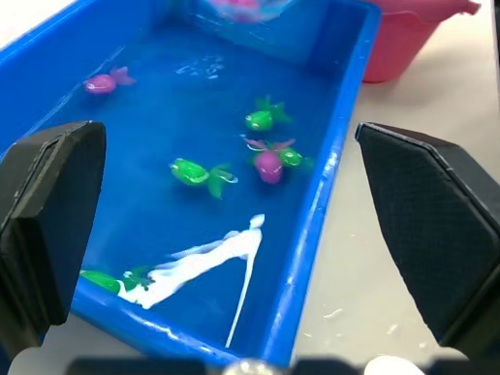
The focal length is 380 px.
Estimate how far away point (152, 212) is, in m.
0.231
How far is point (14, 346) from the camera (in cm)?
6.3
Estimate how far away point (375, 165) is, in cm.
9.0
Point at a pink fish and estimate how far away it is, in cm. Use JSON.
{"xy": [267, 162], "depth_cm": 24.3}
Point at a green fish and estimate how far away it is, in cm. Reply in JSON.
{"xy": [190, 172], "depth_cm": 23.6}
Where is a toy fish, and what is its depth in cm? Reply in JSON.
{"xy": [104, 82], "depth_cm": 28.1}
